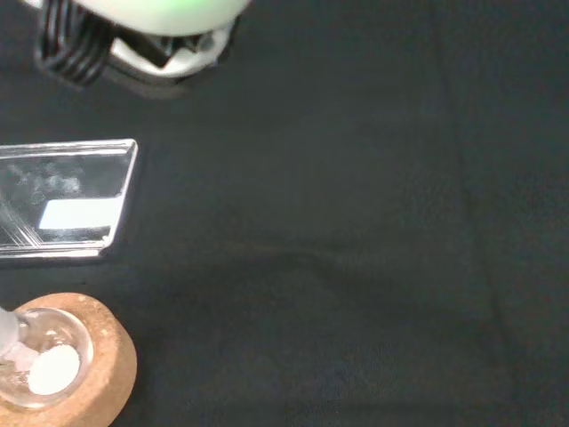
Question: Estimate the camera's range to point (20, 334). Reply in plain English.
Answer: It's 259 millimeters away.

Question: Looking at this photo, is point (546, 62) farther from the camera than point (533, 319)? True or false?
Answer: true

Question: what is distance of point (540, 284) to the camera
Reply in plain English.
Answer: About 313 millimeters.

